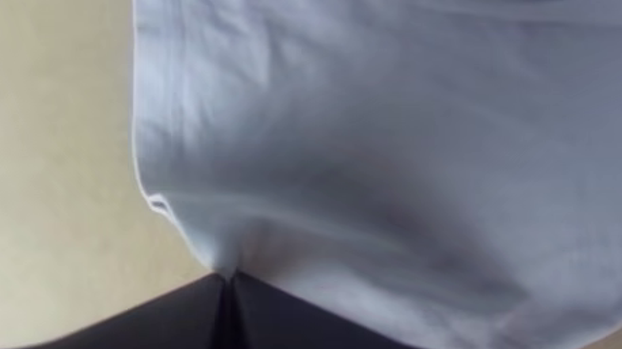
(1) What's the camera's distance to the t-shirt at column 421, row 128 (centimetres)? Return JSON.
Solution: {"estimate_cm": 20.2}
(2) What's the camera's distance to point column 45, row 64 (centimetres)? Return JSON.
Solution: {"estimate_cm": 15.3}
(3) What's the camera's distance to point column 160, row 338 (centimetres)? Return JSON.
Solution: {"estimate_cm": 6.1}
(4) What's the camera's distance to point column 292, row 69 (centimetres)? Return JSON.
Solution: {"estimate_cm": 18.4}
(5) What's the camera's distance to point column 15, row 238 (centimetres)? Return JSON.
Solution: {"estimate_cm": 14.1}
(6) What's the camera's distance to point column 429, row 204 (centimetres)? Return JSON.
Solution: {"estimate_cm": 19.7}
